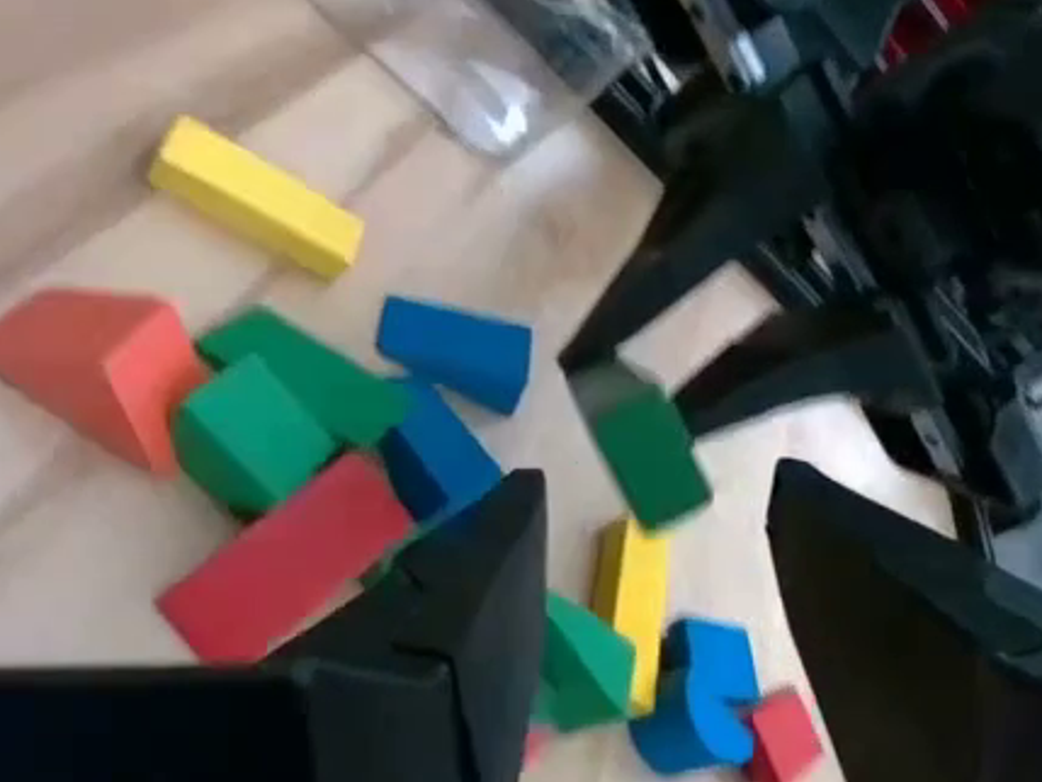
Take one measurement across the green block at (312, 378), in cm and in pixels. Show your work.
Real size ≈ 6.2 cm
Edge pixels: (222, 327), (395, 426)
Size in pixels = √((395 - 222)² + (426 - 327)²) = 199 px
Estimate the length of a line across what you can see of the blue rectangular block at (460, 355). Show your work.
Real size ≈ 6.0 cm
Edge pixels: (379, 333), (527, 373)
Size in pixels = √((527 - 379)² + (373 - 333)²) = 153 px
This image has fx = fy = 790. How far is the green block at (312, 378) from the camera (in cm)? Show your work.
Distance from the camera = focal length × real size / size in pixels = 790 × 6.2 / 199 = 24.6 cm
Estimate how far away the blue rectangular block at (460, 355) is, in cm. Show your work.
Distance from the camera = focal length × real size / size in pixels = 790 × 6.0 / 153 = 31.0 cm
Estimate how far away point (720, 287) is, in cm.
54.3
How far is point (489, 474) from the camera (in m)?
0.278
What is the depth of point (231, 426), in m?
0.219
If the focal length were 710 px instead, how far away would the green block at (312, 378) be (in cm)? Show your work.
Distance from the camera = focal length × real size / size in pixels = 710 × 6.2 / 199 = 22.1 cm
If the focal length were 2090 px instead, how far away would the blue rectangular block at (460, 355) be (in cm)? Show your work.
Distance from the camera = focal length × real size / size in pixels = 2090 × 6.0 / 153 = 82.0 cm
